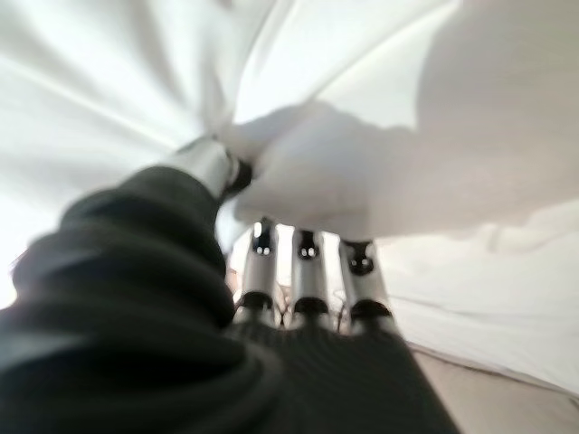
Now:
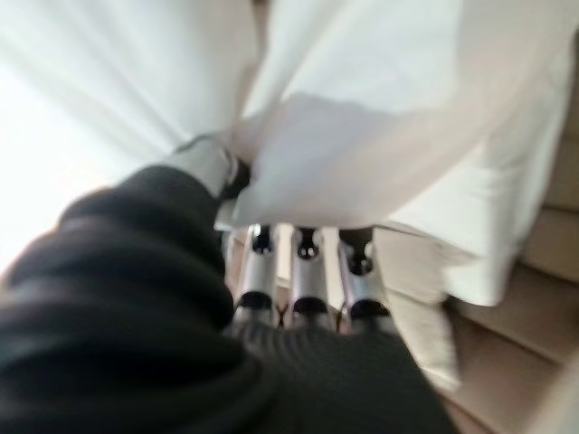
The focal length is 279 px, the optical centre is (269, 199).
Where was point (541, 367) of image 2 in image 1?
out of view
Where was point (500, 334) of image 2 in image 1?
out of view
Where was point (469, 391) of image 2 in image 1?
out of view
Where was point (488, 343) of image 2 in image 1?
out of view
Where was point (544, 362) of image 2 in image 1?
out of view
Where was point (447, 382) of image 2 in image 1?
out of view
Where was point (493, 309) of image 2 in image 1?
out of view
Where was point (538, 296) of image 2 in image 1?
out of view
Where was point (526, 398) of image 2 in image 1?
out of view
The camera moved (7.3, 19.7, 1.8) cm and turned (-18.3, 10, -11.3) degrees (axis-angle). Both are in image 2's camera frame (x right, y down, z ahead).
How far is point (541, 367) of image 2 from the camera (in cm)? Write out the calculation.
Match in image 1: out of view, so can't triangulate
Depth ≈ 58.8 cm
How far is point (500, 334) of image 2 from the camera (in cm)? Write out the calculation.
Match in image 1: out of view, so can't triangulate
Depth ≈ 64.3 cm
